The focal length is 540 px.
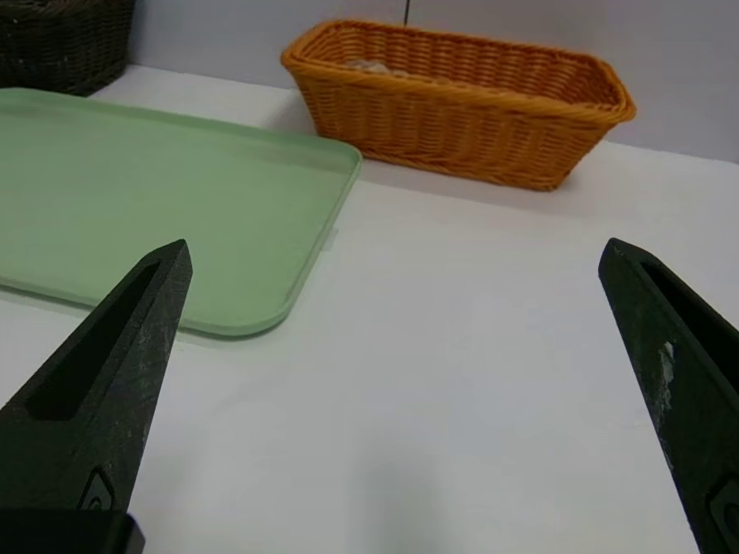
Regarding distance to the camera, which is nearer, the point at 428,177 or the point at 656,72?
the point at 428,177

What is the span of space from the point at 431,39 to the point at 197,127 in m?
0.261

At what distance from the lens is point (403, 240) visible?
39.1 cm

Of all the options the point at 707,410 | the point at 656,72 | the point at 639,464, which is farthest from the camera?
the point at 656,72

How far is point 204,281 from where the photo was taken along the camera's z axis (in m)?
0.325

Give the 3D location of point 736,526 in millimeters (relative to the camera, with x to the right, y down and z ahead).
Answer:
(50, 34, 75)

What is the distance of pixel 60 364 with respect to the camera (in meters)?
0.078

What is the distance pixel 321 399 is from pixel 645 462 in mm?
157

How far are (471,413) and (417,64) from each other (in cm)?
43.1

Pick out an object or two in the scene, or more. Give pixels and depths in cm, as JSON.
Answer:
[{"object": "orange basket", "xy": [475, 122], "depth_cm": 44.2}]

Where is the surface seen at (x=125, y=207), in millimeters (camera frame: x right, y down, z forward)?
(-176, -50, 380)

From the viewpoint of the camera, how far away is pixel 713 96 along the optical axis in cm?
57.0

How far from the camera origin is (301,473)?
9.11 inches

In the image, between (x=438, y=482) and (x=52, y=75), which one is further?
(x=52, y=75)

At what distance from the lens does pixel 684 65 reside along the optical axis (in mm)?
558

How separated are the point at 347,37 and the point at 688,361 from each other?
56.5 centimetres

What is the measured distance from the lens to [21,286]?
0.986 ft

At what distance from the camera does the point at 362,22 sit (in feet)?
1.886
